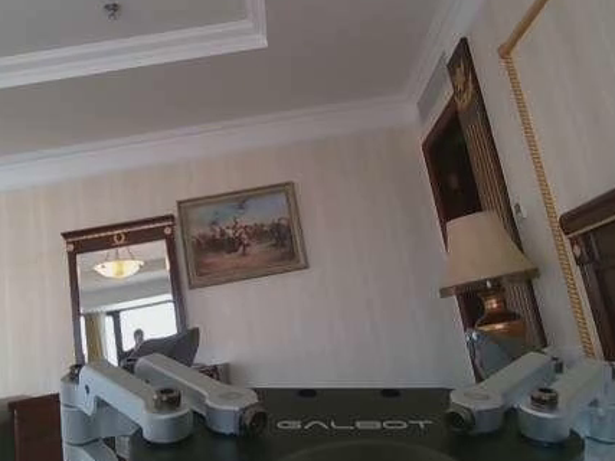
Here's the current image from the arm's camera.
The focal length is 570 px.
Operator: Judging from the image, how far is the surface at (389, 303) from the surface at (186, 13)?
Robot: roughly 216.6 cm
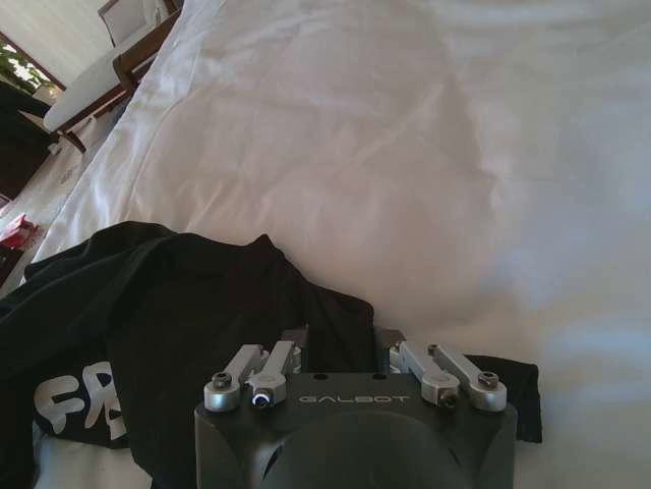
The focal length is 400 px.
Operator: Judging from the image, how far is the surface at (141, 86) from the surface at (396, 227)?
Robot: roughly 86.7 cm
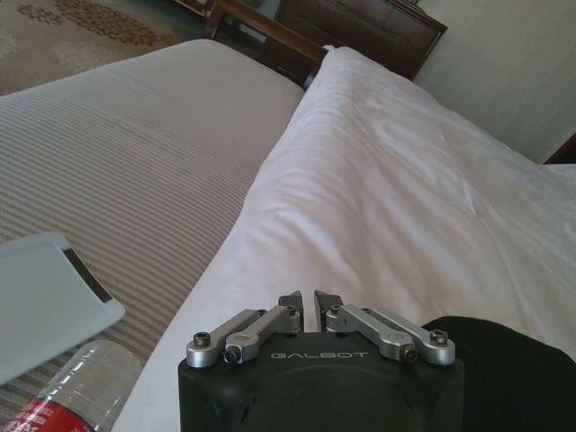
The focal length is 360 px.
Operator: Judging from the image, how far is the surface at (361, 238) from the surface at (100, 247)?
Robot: roughly 31.7 cm
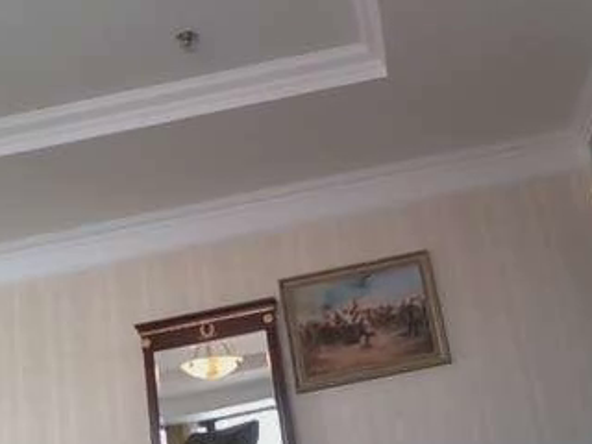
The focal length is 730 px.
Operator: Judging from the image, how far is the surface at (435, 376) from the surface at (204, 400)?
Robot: roughly 117.9 cm
